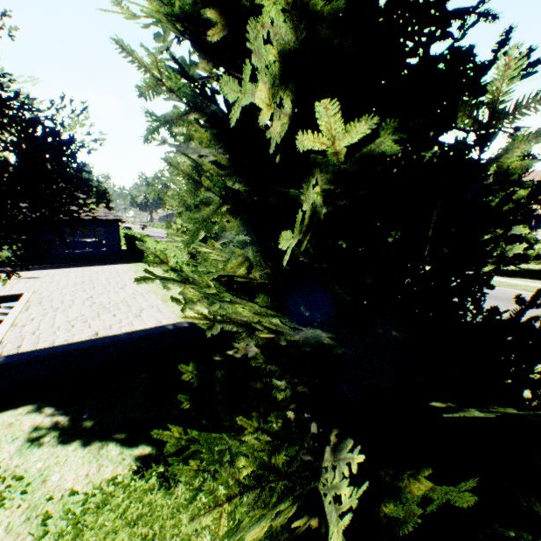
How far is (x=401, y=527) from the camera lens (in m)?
1.65

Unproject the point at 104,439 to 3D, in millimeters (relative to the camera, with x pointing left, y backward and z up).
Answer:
(2748, -4613, -2775)

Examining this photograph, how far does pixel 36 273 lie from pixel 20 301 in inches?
304

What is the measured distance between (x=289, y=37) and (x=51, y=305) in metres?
13.8

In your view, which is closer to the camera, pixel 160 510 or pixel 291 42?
pixel 291 42

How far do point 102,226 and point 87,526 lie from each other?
24016 millimetres

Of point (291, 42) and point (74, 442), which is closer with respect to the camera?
point (291, 42)

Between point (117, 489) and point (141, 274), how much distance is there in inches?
622

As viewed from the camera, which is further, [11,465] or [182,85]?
[11,465]

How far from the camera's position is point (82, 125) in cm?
612

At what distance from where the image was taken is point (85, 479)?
380 cm

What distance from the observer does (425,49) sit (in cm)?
212

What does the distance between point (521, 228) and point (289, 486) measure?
20931 millimetres

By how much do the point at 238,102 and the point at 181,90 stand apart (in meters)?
0.76

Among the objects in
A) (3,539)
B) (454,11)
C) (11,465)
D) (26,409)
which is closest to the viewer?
(454,11)

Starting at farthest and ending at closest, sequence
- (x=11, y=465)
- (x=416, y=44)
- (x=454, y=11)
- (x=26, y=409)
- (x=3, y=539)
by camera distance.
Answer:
1. (x=26, y=409)
2. (x=11, y=465)
3. (x=3, y=539)
4. (x=416, y=44)
5. (x=454, y=11)

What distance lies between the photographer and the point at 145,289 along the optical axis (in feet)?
46.6

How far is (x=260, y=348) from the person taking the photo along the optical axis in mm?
3459

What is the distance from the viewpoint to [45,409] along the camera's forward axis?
5.30m

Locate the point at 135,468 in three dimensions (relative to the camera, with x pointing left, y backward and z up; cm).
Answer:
(192, -399, -282)

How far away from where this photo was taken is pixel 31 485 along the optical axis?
374cm

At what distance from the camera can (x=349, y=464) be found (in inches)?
92.5

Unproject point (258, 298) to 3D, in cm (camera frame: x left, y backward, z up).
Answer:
(11, -248, -24)
